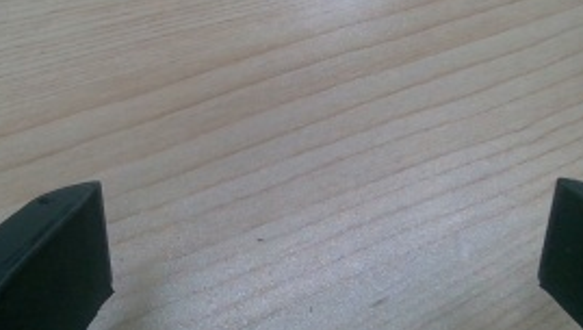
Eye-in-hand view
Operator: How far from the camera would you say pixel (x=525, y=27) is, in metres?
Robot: approximately 0.165 m
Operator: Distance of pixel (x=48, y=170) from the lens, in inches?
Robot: approximately 4.8 in
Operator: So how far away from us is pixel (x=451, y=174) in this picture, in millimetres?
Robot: approximately 131 mm
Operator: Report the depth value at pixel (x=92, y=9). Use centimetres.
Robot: approximately 15.4 cm
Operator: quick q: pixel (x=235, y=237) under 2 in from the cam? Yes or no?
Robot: no
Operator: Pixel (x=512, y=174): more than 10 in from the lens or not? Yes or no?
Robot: no
